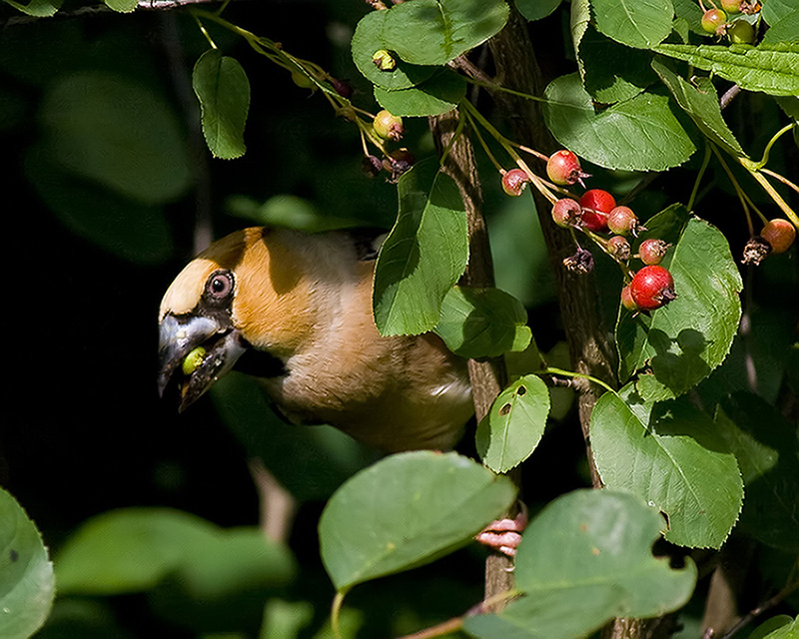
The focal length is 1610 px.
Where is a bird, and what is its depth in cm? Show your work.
Pixel: (311, 337)
Opposite edges: (176, 278), (472, 412)
Size in the image = sqrt((472 - 176)^2 + (412 - 278)^2) = 325 px
Physical size: about 8.7 cm
Distance from the camera = focal length * physical size / size in the image = 1610 * 8.7 / 325 = 43.1 cm
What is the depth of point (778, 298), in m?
0.389
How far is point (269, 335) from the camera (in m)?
0.429
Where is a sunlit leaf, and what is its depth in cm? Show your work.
Pixel: (421, 252)
Opposite edges: (401, 333), (437, 164)
Size in the image = sqrt((437 - 401)^2 + (333 - 164)^2) = 173 px
Physical size: about 3.3 cm
Distance from the camera = focal length * physical size / size in the image = 1610 * 3.3 / 173 = 30.7 cm
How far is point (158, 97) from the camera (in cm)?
42.3
